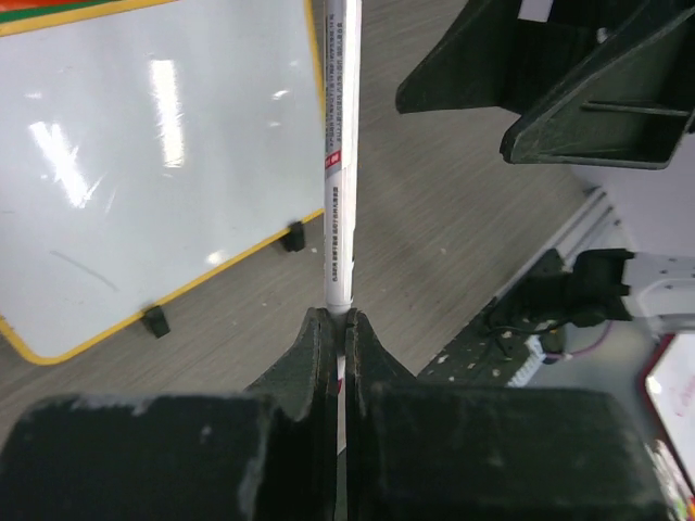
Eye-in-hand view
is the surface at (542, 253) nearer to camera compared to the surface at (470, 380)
no

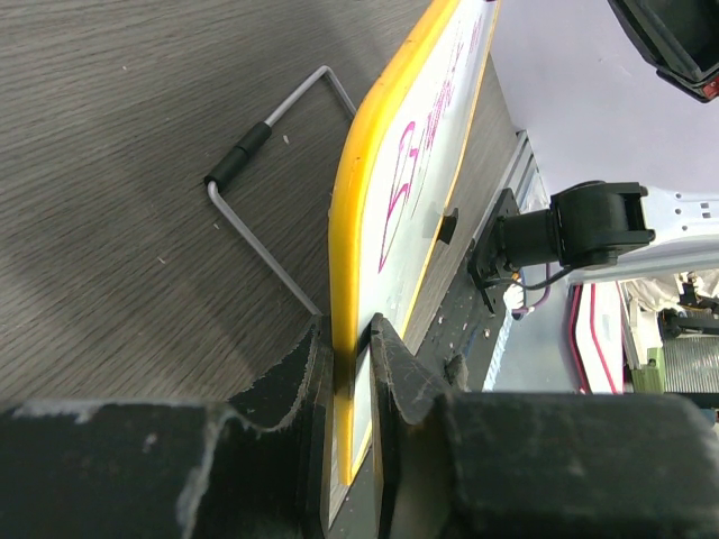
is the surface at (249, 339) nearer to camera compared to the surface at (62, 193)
no

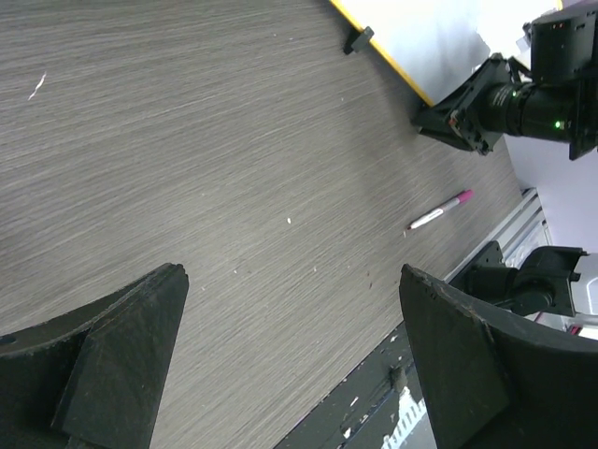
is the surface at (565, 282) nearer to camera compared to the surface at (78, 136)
no

